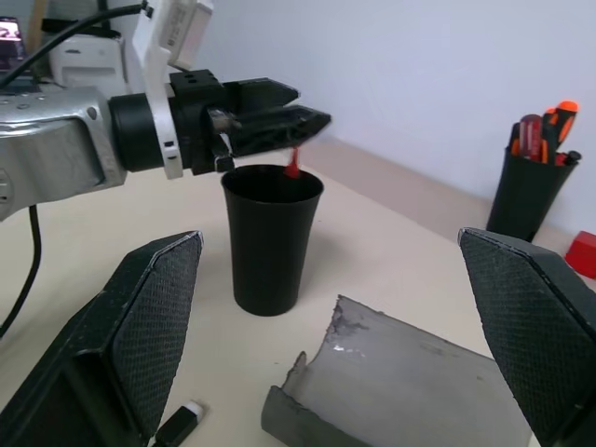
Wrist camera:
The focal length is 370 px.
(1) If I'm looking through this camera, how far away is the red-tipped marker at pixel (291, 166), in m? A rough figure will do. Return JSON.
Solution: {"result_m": 0.31}
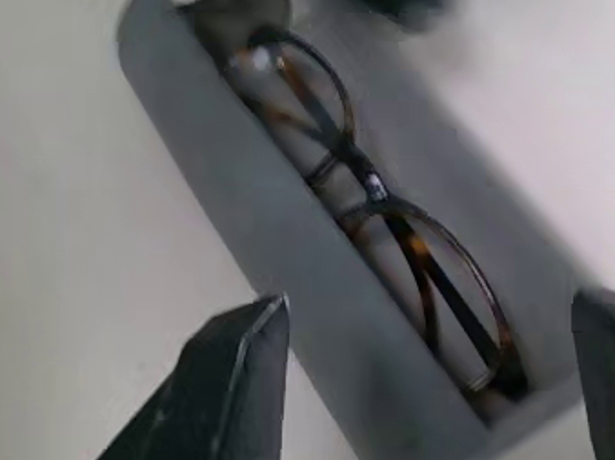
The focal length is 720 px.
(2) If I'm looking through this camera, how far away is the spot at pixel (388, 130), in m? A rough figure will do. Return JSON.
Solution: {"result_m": 0.22}
